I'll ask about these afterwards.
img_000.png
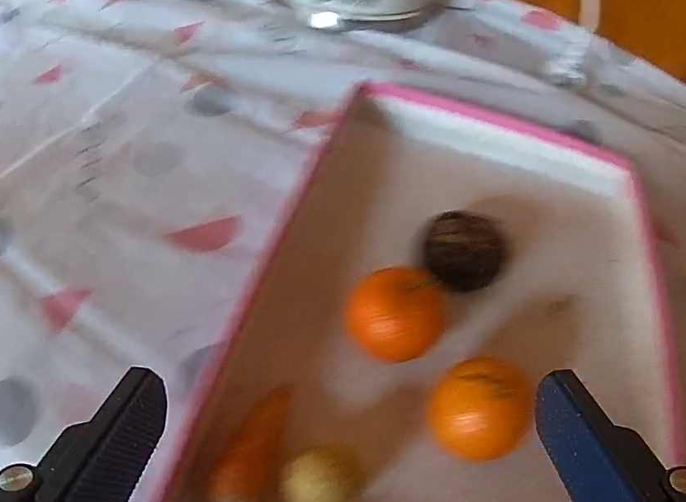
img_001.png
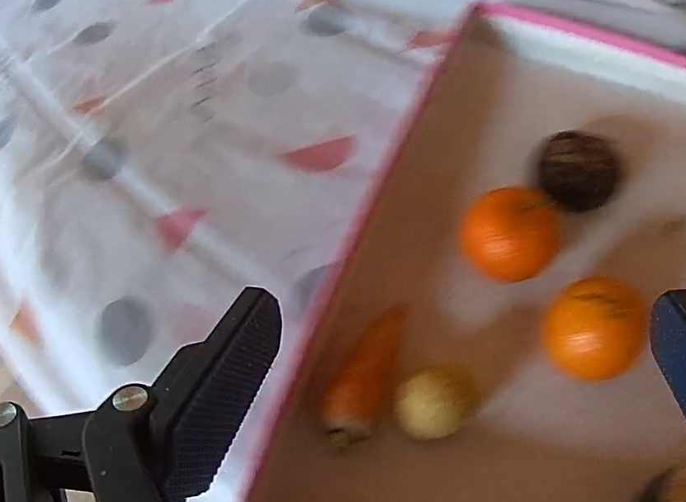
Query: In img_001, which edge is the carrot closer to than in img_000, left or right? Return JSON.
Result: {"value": "right"}
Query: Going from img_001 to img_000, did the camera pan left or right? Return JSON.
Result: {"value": "right"}
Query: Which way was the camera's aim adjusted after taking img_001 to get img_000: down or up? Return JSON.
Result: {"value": "up"}
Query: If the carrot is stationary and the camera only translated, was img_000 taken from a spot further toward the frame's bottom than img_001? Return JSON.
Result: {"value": "no"}
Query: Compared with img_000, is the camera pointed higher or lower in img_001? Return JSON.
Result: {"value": "lower"}
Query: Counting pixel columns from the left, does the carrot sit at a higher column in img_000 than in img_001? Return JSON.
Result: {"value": "no"}
